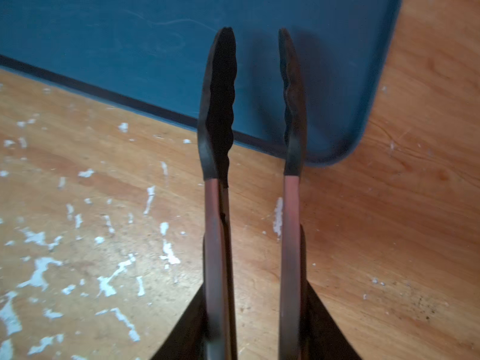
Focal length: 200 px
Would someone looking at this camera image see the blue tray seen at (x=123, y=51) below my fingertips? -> no
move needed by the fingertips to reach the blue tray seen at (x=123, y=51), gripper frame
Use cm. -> 10.3 left / 9.8 up / 11.3 forward
